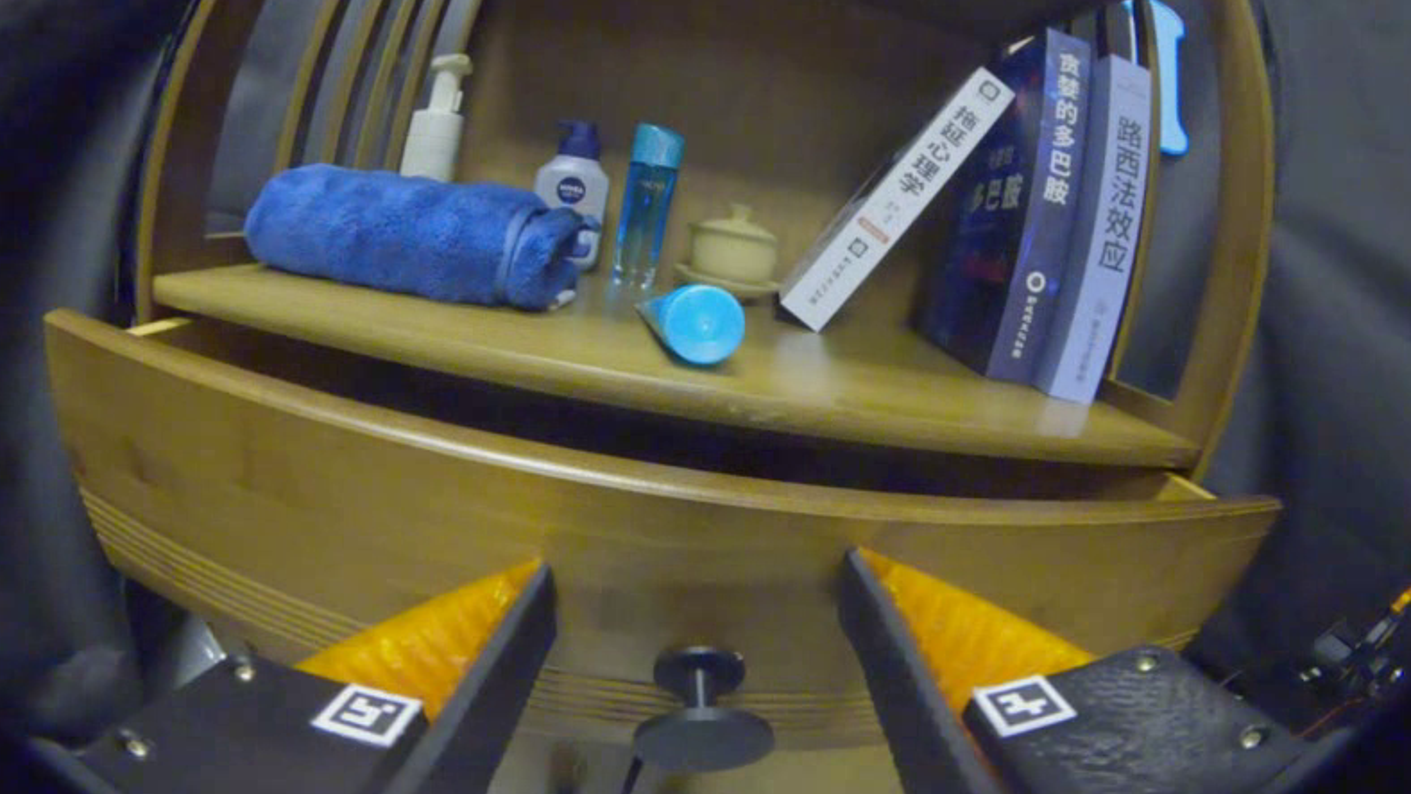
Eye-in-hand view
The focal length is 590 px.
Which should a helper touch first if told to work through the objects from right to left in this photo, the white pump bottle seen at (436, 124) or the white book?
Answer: The white book.
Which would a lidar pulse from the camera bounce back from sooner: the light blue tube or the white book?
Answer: The light blue tube.
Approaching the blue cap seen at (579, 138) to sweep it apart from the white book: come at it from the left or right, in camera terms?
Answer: Right.
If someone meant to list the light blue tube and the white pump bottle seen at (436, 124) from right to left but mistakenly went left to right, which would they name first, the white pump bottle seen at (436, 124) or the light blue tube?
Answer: The white pump bottle.
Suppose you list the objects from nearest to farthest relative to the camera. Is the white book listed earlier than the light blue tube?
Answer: No.
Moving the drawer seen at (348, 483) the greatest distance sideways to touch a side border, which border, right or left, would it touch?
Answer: Right.
